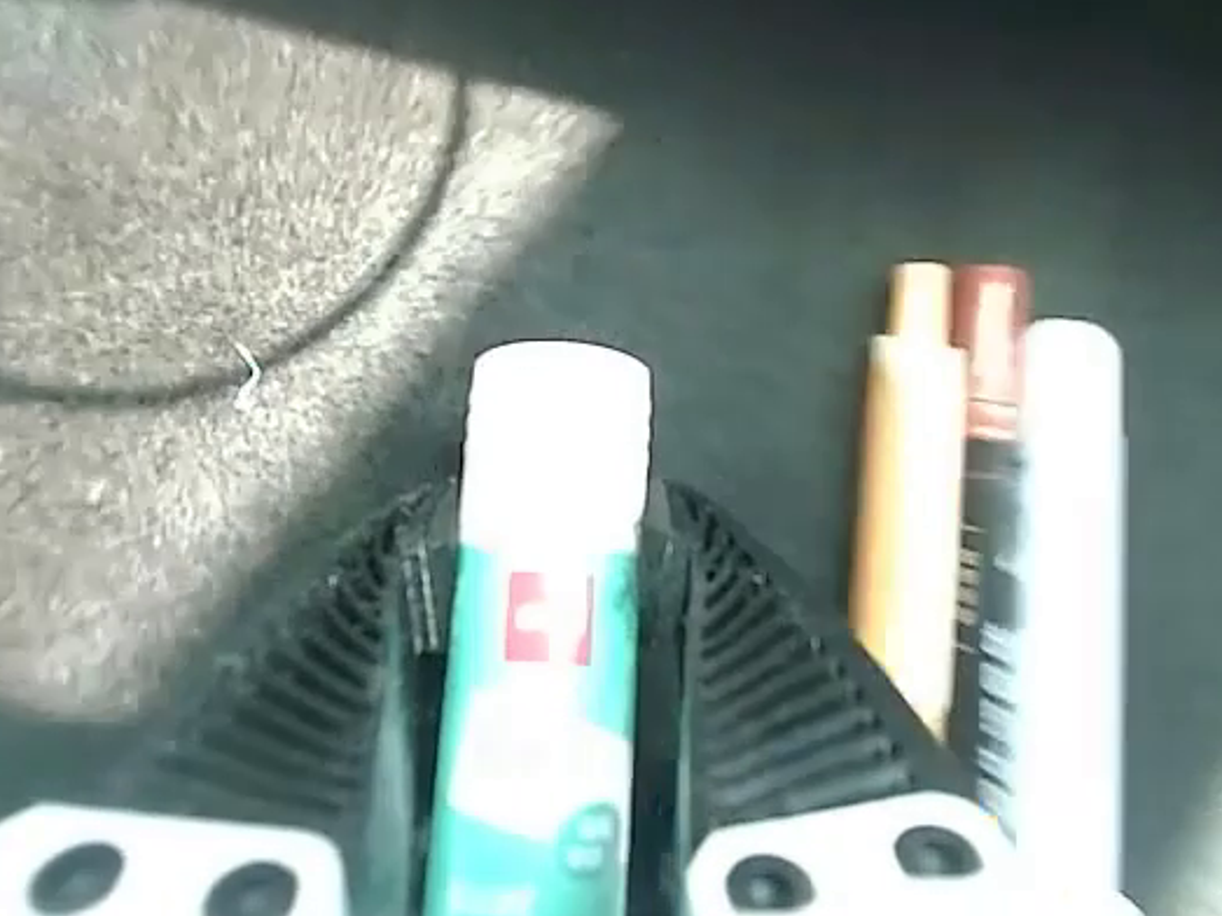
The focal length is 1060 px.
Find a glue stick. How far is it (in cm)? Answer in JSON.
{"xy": [543, 625], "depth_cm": 11.4}
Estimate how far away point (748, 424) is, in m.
0.17
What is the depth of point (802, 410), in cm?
17.1
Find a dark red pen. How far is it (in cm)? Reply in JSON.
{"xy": [989, 414], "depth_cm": 16.5}
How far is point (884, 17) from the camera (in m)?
0.18
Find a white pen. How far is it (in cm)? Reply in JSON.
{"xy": [1071, 580], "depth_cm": 15.7}
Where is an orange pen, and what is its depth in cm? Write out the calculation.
Position in the image: (912, 484)
Opposite edges: (858, 497), (961, 502)
Apparent size = √((961 − 858)² + (502 − 497)²) = 103 px
Actual size ≈ 1.5 cm
Distance from the camera = focal length × actual size / apparent size = 1060 × 1.5 / 103 = 15.4 cm
